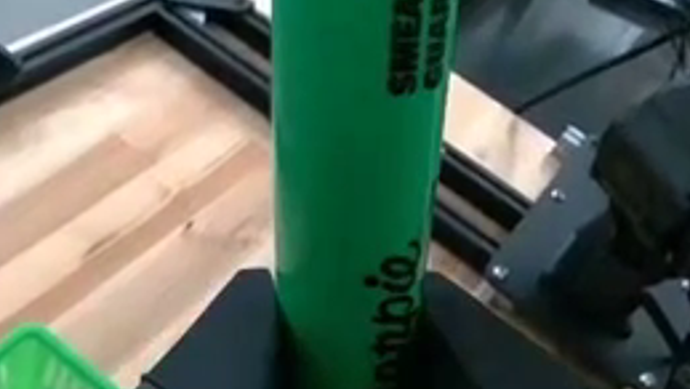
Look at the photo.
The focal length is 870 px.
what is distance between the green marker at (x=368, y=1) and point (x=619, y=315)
512mm

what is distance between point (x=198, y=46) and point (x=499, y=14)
1970mm

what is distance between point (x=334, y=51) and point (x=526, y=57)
2371mm

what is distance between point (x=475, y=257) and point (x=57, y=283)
271mm

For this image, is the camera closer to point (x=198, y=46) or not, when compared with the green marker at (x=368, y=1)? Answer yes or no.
no

